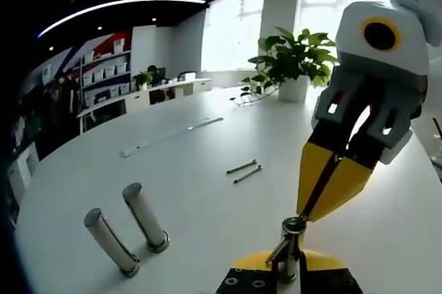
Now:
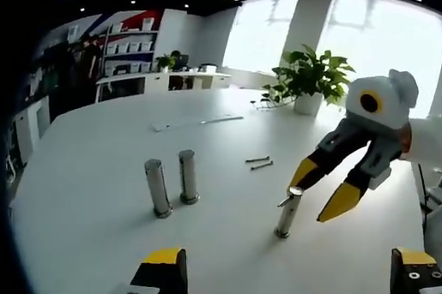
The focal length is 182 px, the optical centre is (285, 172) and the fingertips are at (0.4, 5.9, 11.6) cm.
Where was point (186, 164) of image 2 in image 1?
[135, 203]
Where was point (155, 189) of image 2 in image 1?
[107, 245]
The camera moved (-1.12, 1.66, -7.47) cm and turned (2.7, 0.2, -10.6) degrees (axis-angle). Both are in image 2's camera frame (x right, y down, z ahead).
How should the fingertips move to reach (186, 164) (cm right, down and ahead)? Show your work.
Match in image 1: (135, 203)
Lens distortion: too large to triangulate
Depth by eye ≈ 17.5 cm
Right of the camera ≈ -10.6 cm
Down from the camera ≈ -0.9 cm
From the fingertips = (right, down, depth) - fingertips = (-10.6, -0.9, 17.5) - (0.4, 5.9, 11.6) = (-11.0, -6.8, 5.9) cm
Would the fingertips close on that exact spot? no
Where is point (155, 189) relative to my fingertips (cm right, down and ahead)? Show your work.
Match in image 1: (107, 245)
Lens distortion: too large to triangulate
Depth by eye ≈ 15.2 cm
Right of the camera ≈ -13.4 cm
Down from the camera ≈ 1.7 cm
From the fingertips = (right, down, depth) - fingertips = (-13.4, 1.7, 15.2) - (0.4, 5.9, 11.6) = (-13.8, -4.2, 3.6) cm
Would the fingertips close on that exact spot? no
